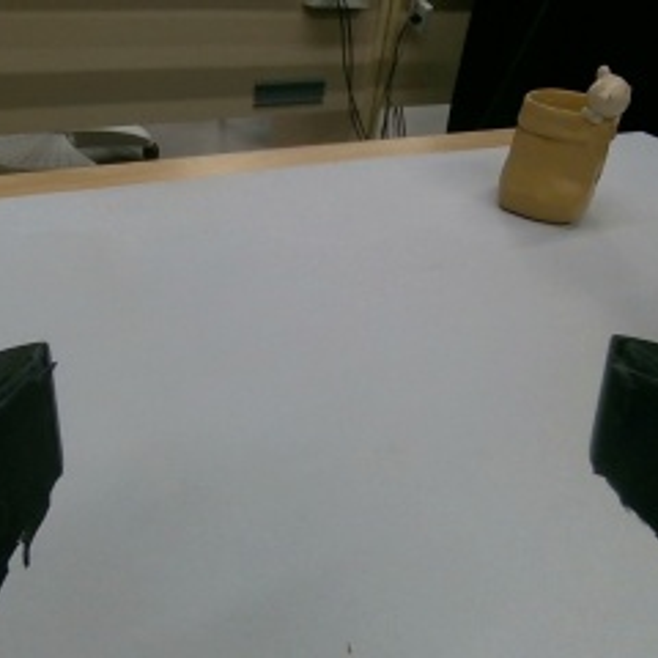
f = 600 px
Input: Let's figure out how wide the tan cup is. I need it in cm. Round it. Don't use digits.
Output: six centimetres
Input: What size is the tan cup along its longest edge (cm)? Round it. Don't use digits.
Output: ten centimetres
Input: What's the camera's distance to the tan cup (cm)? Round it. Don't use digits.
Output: forty-one centimetres
